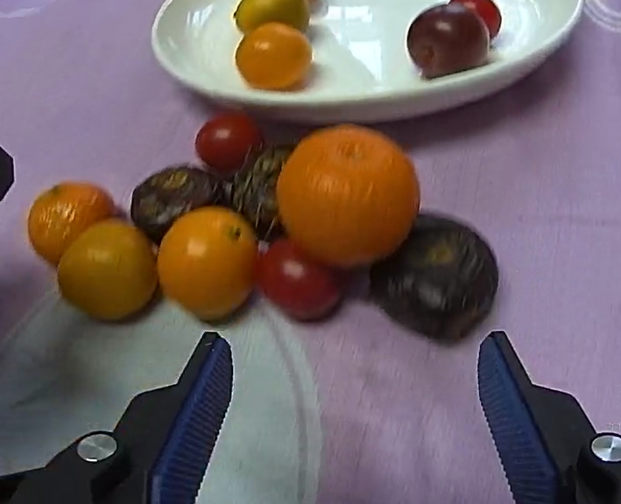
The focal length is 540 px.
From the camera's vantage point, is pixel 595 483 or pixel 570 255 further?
pixel 570 255

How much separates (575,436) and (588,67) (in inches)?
9.24

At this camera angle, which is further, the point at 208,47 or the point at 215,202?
the point at 208,47

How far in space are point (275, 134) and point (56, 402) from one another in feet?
0.508

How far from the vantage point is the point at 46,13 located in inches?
17.17

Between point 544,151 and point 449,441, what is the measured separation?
0.136 m

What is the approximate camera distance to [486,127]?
0.237 metres

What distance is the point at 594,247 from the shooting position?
0.611ft

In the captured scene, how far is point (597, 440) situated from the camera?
0.075 metres

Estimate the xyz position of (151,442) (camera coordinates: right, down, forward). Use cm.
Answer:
(-2.7, 3.2, 8.4)

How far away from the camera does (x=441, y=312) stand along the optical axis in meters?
0.167

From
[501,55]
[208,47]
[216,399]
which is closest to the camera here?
[216,399]

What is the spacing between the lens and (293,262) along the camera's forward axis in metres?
0.181

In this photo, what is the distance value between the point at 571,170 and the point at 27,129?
1.057 ft

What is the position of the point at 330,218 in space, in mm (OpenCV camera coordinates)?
(6, -10, 161)

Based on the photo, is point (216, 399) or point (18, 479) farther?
point (216, 399)

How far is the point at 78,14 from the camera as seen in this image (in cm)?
41.6

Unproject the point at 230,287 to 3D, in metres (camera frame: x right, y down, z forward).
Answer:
(-0.027, 0.012, 0.184)

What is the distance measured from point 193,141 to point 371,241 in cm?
14.3

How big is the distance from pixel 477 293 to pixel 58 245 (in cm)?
16.9

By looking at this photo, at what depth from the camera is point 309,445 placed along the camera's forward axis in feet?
0.544

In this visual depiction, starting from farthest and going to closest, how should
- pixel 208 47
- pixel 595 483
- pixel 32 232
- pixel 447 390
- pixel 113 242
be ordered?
pixel 208 47 → pixel 32 232 → pixel 113 242 → pixel 447 390 → pixel 595 483

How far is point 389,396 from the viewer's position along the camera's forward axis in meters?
0.170
